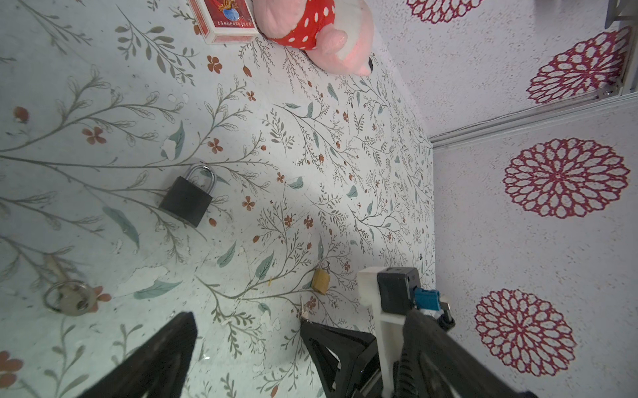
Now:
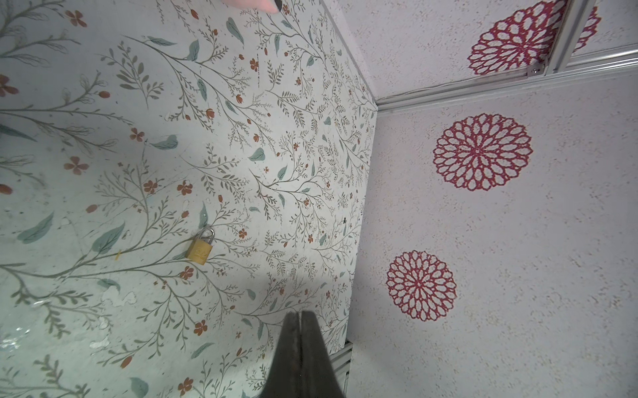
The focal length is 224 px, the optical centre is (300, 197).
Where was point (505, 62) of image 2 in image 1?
[570, 88]
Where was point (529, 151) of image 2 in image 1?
[626, 171]
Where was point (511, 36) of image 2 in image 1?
[574, 65]
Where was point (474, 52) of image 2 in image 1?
[533, 84]
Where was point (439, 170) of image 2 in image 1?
[515, 200]
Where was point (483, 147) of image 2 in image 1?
[564, 171]
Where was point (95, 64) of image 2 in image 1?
[259, 126]
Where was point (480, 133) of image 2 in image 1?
[557, 158]
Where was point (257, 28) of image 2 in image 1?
[345, 88]
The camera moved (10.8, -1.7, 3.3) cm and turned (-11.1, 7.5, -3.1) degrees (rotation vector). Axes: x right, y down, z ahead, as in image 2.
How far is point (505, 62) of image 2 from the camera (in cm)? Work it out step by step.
Match in image 1: (570, 88)
Lens distortion: small, but non-square pixels can throw off triangulation
Depth by eye ≈ 55.9 cm
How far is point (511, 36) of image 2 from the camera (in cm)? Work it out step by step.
Match in image 1: (574, 65)
Lens distortion: small, but non-square pixels can throw off triangulation
Depth by eye ≈ 50.1 cm
